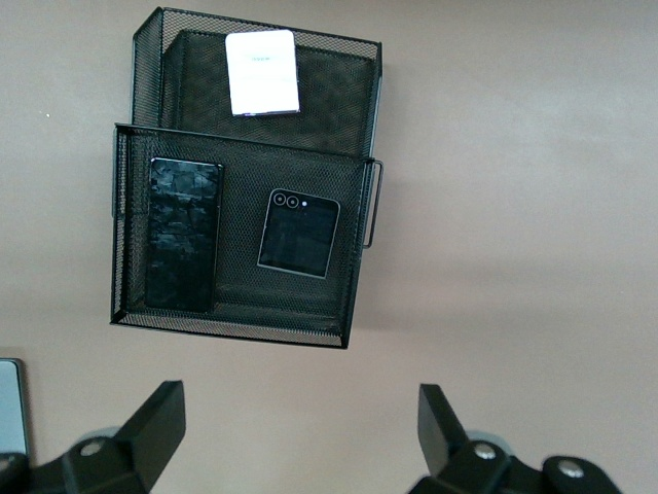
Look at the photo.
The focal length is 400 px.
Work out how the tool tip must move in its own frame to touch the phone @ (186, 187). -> 0.133 metres to the left, 0.093 metres up, 0.250 metres forward
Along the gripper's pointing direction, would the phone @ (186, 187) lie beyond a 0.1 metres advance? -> yes
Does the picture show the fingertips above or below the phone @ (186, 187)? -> below
